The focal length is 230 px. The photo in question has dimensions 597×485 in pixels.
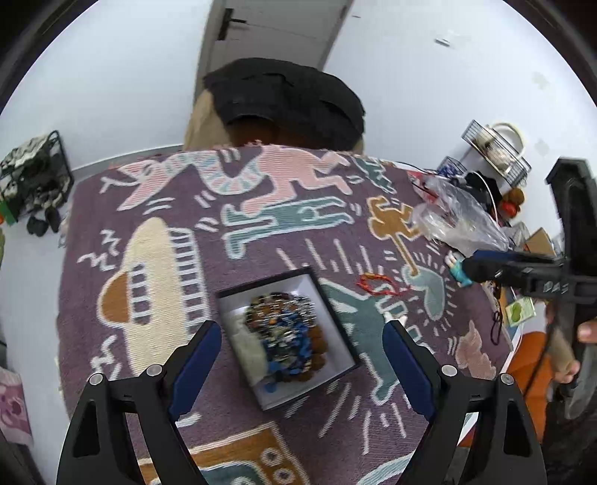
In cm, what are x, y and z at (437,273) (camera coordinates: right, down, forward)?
(27.1, 2.7, 39.7)

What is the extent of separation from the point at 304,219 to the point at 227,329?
22.4 centimetres

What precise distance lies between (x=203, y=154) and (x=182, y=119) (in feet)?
4.396

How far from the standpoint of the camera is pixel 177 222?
0.940 ft

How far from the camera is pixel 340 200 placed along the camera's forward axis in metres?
0.420

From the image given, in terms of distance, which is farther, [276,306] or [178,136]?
[178,136]

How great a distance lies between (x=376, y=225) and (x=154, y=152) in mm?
1671

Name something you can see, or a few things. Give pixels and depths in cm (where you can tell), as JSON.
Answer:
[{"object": "red bead bracelet", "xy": [377, 285]}, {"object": "black cover", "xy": [287, 97], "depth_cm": 50.4}]

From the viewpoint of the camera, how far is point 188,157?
0.335 meters

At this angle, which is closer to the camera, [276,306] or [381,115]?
[276,306]

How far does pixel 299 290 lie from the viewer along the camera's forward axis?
268 mm

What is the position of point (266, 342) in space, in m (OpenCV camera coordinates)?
(-0.032, 0.079, 0.207)

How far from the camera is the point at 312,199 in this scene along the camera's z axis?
396 millimetres

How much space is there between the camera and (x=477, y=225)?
0.431 meters

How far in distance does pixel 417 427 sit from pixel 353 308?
199mm

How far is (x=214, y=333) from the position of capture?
0.103 m

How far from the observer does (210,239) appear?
0.289 meters
